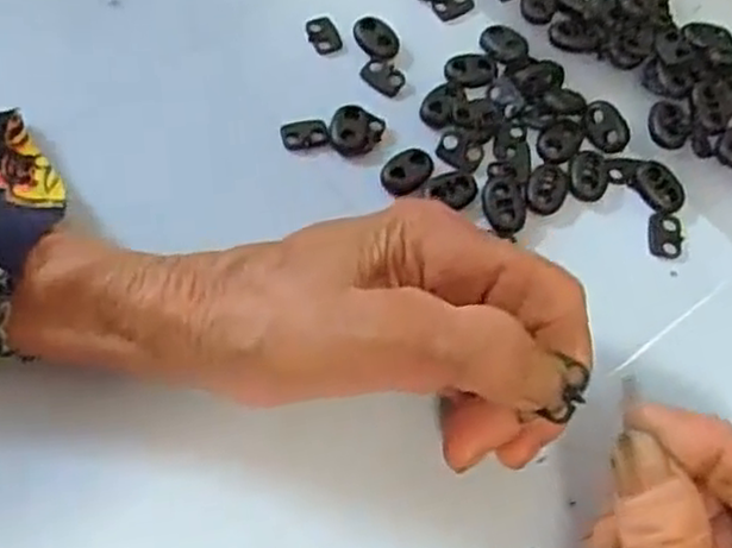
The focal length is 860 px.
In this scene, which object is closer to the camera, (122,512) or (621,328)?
(122,512)

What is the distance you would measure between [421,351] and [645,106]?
18.0cm

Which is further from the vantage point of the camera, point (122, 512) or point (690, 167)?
point (690, 167)

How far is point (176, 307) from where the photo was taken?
23.8cm

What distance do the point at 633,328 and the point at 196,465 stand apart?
15.9 centimetres

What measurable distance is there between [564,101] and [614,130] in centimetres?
2.3

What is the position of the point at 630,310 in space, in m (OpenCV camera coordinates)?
(0.095, 0.013, 0.316)

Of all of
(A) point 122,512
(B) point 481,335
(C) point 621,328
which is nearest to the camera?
(B) point 481,335

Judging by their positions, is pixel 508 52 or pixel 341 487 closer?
pixel 341 487

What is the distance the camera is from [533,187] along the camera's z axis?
1.094 ft

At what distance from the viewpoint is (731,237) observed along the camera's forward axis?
32.9cm

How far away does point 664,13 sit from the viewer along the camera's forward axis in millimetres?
358

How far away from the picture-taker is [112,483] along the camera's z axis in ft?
0.896

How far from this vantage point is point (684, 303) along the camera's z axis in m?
0.320

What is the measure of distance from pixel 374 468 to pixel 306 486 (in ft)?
0.073

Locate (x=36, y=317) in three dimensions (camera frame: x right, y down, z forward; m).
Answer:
(-0.098, 0.013, 0.253)

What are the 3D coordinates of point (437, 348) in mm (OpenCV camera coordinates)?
(18, 19, 220)

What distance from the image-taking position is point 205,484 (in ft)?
0.900

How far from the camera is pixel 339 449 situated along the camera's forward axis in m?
0.277

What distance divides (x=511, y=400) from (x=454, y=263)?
4.0 centimetres

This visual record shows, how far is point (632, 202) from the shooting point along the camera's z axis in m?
0.334

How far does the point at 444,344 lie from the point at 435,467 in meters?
0.074

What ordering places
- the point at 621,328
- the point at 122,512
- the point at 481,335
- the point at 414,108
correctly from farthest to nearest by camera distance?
the point at 414,108 > the point at 621,328 > the point at 122,512 > the point at 481,335
